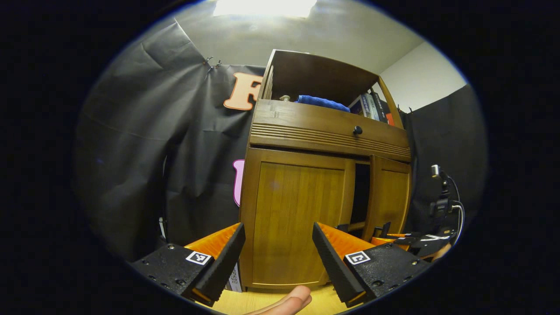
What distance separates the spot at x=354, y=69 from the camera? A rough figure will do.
About 46 centimetres.
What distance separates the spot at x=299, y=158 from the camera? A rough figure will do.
About 30 centimetres.
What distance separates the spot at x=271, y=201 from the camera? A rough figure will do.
About 28 centimetres.
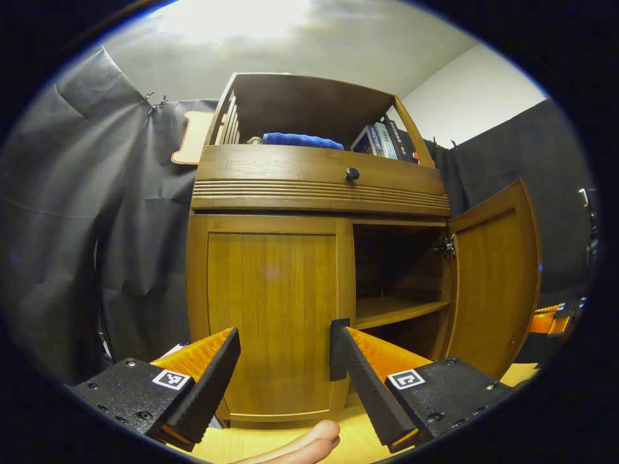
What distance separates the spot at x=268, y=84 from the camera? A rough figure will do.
About 48 centimetres.
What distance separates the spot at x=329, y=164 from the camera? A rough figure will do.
About 35 centimetres.
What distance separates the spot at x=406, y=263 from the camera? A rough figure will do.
About 55 centimetres.
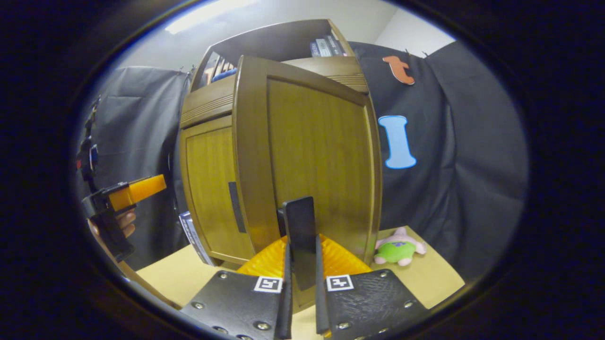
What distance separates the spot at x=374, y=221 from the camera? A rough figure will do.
About 34 centimetres.
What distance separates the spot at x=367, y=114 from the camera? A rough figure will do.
About 29 centimetres.
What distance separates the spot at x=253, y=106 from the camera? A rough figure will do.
About 14 centimetres.
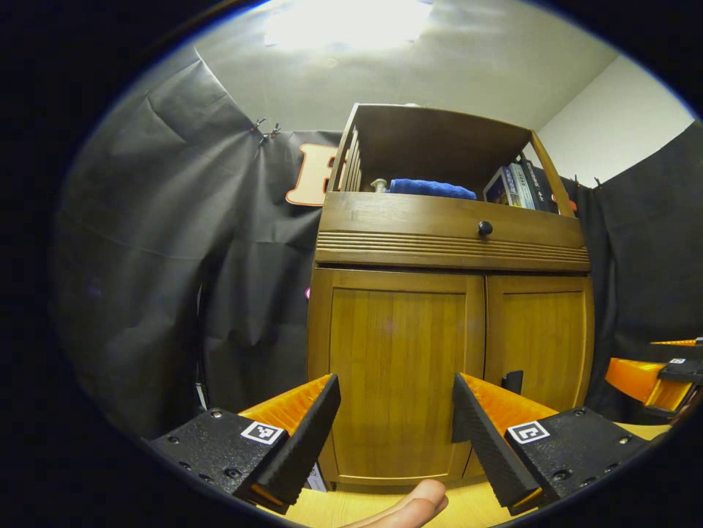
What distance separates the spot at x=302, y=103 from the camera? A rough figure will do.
About 125 centimetres.
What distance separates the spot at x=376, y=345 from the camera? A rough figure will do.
About 30 centimetres.
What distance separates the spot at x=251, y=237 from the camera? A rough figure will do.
About 69 centimetres.
